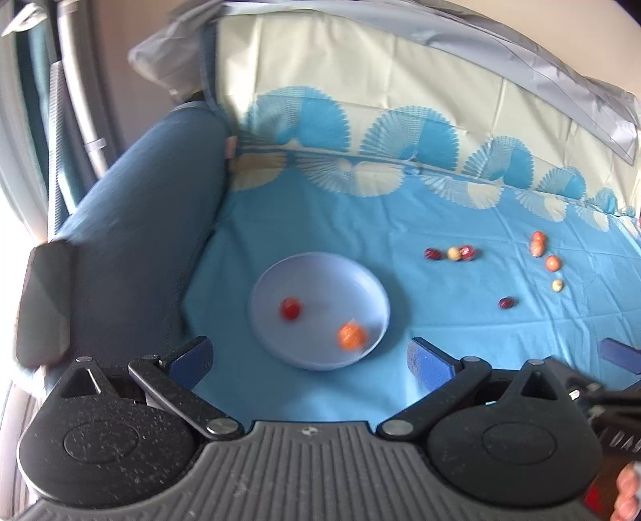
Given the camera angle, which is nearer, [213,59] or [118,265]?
[118,265]

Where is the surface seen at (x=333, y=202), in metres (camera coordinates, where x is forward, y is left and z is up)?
(0.625, -0.046, 0.138)

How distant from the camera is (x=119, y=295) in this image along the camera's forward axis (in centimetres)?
28.2

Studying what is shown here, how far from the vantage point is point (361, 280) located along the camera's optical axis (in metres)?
0.466

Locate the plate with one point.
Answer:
[281, 273]

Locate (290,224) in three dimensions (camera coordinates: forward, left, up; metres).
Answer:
(0.572, 0.042, 0.083)

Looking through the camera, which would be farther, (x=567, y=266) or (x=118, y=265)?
(x=567, y=266)

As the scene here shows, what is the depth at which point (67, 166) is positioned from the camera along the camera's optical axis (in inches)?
23.39

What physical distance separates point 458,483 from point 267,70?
2.394 feet

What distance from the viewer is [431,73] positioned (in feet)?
1.853

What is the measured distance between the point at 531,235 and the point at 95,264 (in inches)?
34.03

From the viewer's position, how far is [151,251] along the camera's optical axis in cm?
35.0

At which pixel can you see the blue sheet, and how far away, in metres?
[401, 321], 0.437 metres

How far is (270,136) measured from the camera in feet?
2.175

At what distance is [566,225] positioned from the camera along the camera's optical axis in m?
0.645

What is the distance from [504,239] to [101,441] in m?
0.737

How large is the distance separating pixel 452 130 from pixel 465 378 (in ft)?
2.467

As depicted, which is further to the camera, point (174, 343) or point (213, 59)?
point (213, 59)

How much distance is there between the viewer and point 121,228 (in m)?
0.320
